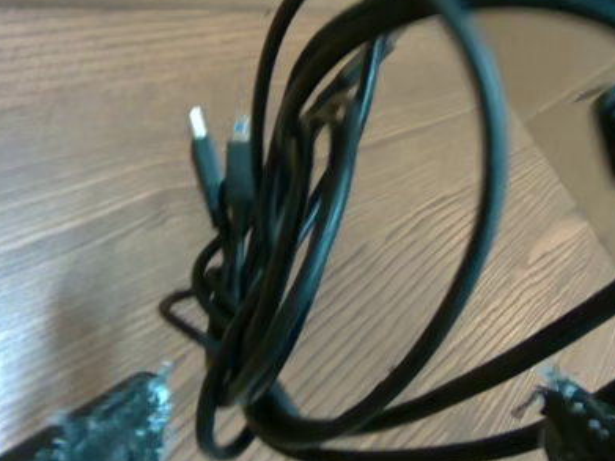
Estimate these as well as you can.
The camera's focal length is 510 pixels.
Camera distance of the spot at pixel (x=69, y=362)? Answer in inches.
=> 11.1 inches.
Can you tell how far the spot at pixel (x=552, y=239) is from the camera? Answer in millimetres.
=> 676 millimetres.
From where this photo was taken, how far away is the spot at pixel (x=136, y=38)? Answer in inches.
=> 15.9 inches.
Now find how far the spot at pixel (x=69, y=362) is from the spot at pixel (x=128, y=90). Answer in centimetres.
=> 19.5 centimetres.
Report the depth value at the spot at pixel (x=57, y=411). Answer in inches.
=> 10.6 inches.
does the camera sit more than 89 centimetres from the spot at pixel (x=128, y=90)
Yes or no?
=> No.
